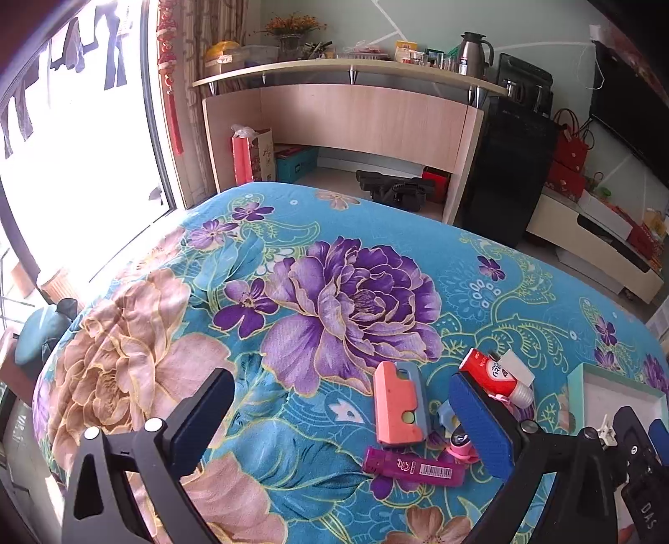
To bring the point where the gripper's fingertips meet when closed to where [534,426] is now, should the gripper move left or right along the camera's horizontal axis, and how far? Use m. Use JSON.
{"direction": "right", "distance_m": 0.067}

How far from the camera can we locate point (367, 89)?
996mm

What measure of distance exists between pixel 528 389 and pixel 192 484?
28.1cm

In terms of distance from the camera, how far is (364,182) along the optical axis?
114.2cm

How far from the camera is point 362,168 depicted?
59.10 inches

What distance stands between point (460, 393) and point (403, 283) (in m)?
0.20

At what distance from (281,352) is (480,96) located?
97.5 cm

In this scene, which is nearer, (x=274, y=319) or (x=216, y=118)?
(x=274, y=319)

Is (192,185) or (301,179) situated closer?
(192,185)

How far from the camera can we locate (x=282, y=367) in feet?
0.69

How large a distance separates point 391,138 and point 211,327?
1.32 metres

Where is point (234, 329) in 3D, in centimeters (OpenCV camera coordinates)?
(-10.2, 3.3, 23.3)

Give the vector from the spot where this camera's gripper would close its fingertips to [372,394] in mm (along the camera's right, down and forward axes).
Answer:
(27, 47, 70)

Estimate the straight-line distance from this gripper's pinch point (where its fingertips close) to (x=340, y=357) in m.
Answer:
0.09

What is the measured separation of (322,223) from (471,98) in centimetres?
121.8

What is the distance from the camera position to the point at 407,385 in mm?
187

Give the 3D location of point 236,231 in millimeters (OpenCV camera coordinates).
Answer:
(-149, -92, 340)

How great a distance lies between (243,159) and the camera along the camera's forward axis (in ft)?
3.67

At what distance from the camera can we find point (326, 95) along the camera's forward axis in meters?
1.08

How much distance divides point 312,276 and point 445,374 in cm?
17.4

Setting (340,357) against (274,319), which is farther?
(274,319)

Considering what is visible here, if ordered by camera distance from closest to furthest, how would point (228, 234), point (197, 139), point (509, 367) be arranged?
point (509, 367) → point (228, 234) → point (197, 139)

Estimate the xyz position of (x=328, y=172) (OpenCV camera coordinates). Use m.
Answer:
(-0.072, -0.796, 1.536)

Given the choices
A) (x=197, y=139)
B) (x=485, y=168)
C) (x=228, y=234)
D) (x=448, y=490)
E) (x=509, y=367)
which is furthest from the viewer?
(x=197, y=139)

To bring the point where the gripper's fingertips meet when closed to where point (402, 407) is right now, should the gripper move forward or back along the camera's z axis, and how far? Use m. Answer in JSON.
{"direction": "forward", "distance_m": 0.044}

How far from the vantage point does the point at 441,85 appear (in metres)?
0.98

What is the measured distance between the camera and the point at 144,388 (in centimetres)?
17.6
